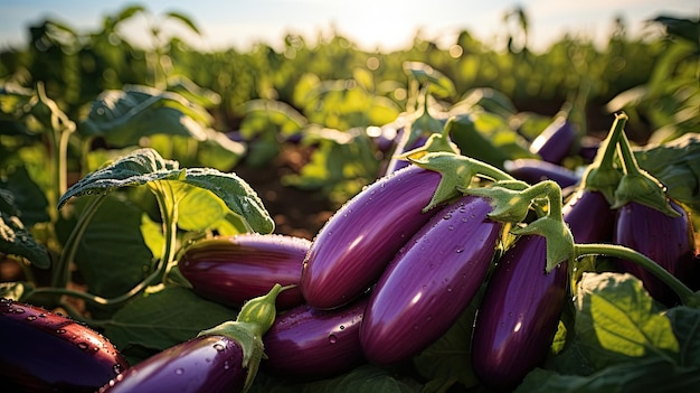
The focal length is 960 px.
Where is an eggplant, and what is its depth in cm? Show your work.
Location: (429, 282)
Edges: (369, 361), (488, 199)
Size in the image = √((488 - 369)² + (361 - 199)²) = 201 px
Actual size ≈ 14.5 cm
Depth = focal length · actual size / size in the image = 960 · 14.5 / 201 = 69.3 cm
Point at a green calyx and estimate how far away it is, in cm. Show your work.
Location: (455, 174)
Edges: (410, 161), (509, 175)
Size in the image = √((509 - 410)² + (175 - 161)²) = 100 px
Actual size ≈ 7.6 cm
Depth = focal length · actual size / size in the image = 960 · 7.6 / 100 = 73.0 cm
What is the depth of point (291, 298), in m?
0.79
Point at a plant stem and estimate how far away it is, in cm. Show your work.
Location: (643, 263)
Edges: (576, 244), (699, 302)
Size in the image = √((699 - 576)² + (302 - 244)²) = 136 px
Actual size ≈ 10.3 cm
Depth = focal length · actual size / size in the image = 960 · 10.3 / 136 = 72.7 cm
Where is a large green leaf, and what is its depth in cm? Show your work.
Location: (170, 171)
Edges: (76, 183), (262, 203)
Size in the image = √((262 - 76)² + (203 - 183)²) = 187 px
Actual size ≈ 14.9 cm
Depth = focal length · actual size / size in the image = 960 · 14.9 / 187 = 76.5 cm
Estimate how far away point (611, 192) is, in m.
0.84
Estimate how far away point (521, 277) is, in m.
0.70
